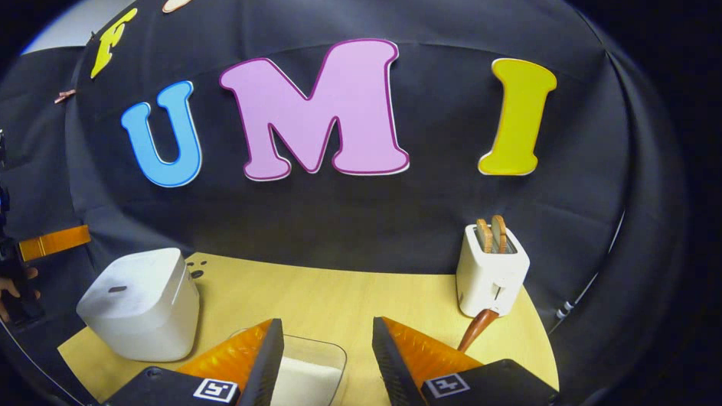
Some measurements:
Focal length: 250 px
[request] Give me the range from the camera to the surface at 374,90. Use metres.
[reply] 0.405 metres.
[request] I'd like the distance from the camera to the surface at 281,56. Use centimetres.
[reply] 37.4 centimetres.
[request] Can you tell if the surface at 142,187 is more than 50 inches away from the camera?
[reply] No.
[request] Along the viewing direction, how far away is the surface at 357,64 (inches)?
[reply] 14.9 inches.
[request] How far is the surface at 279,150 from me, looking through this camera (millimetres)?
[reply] 479 millimetres.
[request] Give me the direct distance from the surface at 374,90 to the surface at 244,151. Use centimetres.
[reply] 30.8 centimetres.
